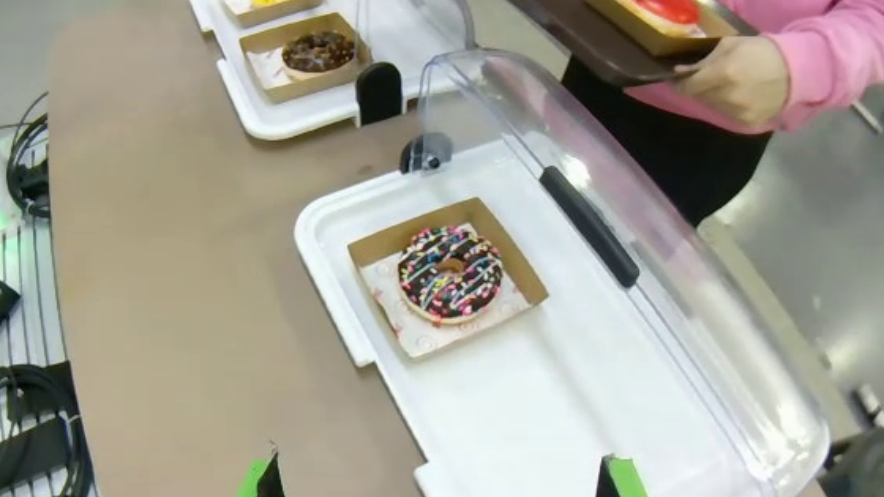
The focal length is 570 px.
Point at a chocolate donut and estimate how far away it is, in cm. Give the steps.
Location: (450, 270)
Edge pixels: (404, 249), (492, 298)
Apparent size = √((492 − 404)² + (298 − 249)²) = 101 px
True size ≈ 9.1 cm
Distance = focal length × true size ÷ apparent size = 570 × 9.1 ÷ 101 = 51.4 cm
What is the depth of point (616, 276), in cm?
32.0
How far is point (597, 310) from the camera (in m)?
0.531
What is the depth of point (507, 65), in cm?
43.4
